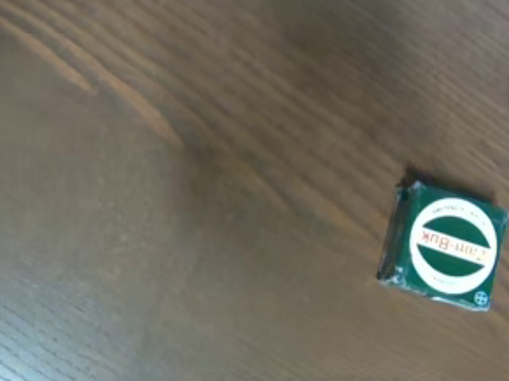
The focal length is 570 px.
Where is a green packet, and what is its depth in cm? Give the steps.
Position in the image: (445, 238)
Edge pixels: (388, 230), (498, 260)
Span in pixels = √((498 - 388)² + (260 - 230)²) = 114 px
Physical span ≈ 6.5 cm
Depth = focal length · physical span / span in pixels = 570 · 6.5 / 114 = 32.5 cm
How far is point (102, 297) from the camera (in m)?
0.327
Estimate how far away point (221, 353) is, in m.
0.334
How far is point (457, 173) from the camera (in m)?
0.365
